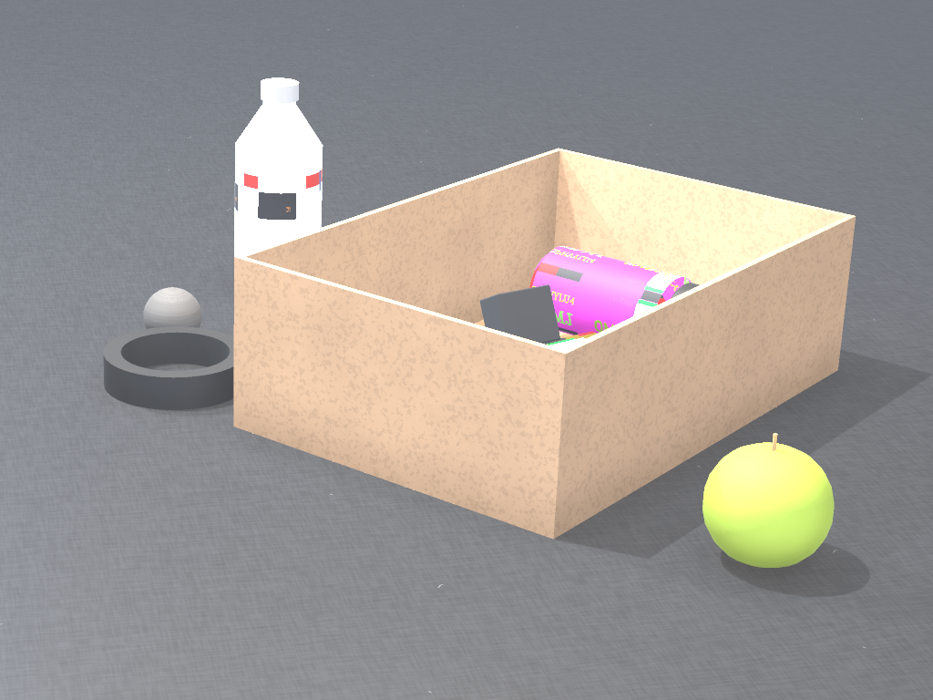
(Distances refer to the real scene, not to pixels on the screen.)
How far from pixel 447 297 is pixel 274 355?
236mm

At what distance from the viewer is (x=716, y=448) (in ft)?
4.55

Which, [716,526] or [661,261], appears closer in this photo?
[716,526]

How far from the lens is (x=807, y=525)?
1.19 meters

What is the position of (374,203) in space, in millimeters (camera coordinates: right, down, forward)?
(-84, -134, 1885)

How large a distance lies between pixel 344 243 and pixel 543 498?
0.28 m

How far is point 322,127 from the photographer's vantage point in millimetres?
2132

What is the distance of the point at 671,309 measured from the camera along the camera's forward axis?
1.30m

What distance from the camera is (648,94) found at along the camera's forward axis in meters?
2.33

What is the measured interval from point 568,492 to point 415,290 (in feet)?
1.02

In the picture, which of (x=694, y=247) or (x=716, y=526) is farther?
(x=694, y=247)

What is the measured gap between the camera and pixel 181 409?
1409mm

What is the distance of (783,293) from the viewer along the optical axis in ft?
4.68

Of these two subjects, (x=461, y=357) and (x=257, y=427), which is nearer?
(x=461, y=357)

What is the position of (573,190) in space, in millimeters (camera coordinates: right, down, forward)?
(85, -126, 1630)

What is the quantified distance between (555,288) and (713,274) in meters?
0.14

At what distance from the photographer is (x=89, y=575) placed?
3.856 ft

